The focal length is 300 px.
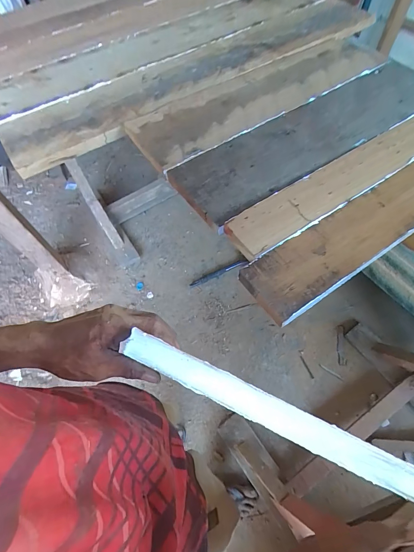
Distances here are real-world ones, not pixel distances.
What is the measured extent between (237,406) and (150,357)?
0.318 ft

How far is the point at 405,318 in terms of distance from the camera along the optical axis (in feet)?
4.32

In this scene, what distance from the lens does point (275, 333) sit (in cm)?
135.6

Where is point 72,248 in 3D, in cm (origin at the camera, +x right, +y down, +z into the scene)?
(-72.7, -14.6, 160.7)

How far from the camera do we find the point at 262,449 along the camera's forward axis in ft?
3.68

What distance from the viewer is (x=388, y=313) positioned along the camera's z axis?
1353mm

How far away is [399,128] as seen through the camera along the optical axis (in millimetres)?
643

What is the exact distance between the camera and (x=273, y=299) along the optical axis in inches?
17.41

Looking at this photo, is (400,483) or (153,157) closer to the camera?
(400,483)

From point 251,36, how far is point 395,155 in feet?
2.01

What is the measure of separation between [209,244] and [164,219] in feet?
1.07

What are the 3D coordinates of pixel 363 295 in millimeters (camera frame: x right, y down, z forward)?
(723, 90, 1374)

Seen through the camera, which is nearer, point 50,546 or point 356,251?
point 50,546

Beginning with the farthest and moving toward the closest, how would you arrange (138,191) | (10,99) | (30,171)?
1. (138,191)
2. (10,99)
3. (30,171)

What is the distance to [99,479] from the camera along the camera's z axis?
278 mm

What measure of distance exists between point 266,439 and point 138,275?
94.1 cm

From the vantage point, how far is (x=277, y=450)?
1105mm

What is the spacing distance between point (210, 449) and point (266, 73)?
1250 mm

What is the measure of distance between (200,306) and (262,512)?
808 mm

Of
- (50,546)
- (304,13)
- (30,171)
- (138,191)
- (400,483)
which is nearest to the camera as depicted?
(50,546)

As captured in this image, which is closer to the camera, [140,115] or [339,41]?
[140,115]

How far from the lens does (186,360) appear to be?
297 millimetres

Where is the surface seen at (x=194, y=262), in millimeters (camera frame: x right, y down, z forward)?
(-65, -69, 1559)
